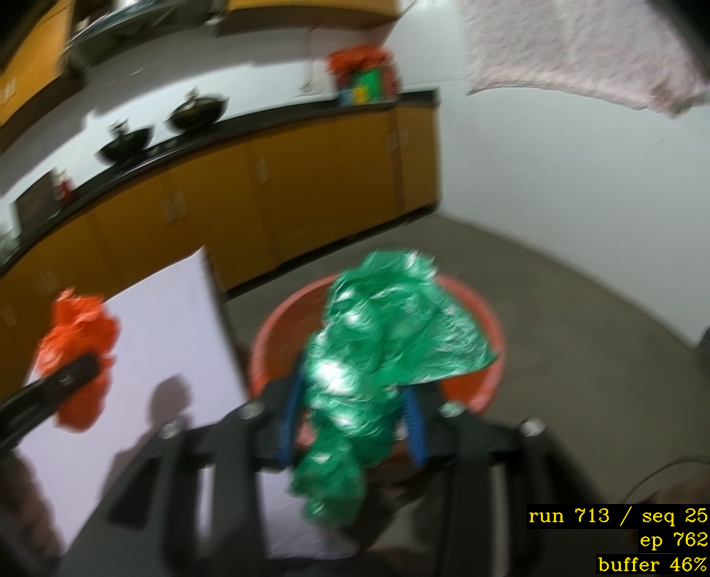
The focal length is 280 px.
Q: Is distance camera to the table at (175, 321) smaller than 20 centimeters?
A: No
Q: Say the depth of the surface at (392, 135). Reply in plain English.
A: I'd say 136 centimeters.
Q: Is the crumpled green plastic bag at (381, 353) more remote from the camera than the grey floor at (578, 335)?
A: No
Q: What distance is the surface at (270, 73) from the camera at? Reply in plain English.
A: About 129 centimeters.
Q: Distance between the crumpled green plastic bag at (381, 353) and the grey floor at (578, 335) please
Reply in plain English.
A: It's about 111 centimeters.
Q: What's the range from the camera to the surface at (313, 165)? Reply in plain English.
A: Roughly 122 centimeters.
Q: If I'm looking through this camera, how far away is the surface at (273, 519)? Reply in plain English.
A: It's roughly 16 centimeters from the lens.
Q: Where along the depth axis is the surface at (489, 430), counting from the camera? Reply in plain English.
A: It's roughly 7 centimeters from the lens.
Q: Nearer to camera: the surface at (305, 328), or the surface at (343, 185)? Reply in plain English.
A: The surface at (305, 328), I think.
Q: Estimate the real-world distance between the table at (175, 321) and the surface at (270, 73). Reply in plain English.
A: 172 centimeters or so.
